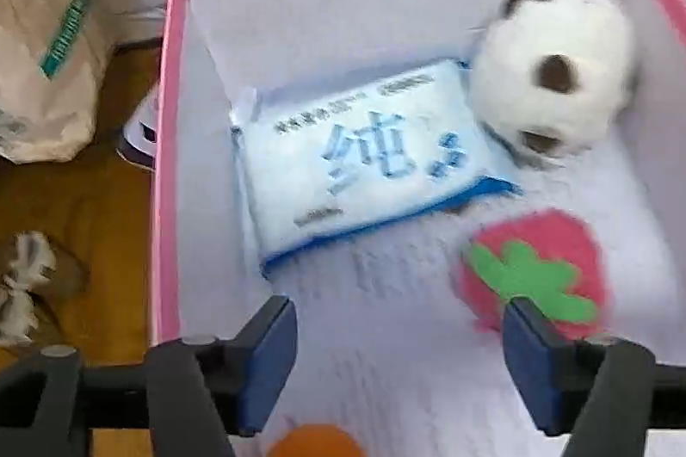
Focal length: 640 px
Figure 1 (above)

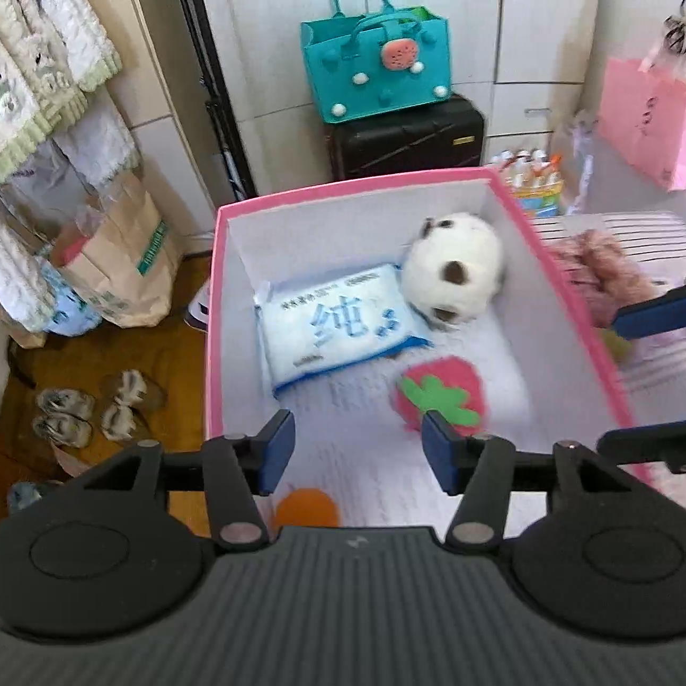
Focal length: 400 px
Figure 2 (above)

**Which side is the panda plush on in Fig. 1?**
right

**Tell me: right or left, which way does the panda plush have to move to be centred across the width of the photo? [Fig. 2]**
left

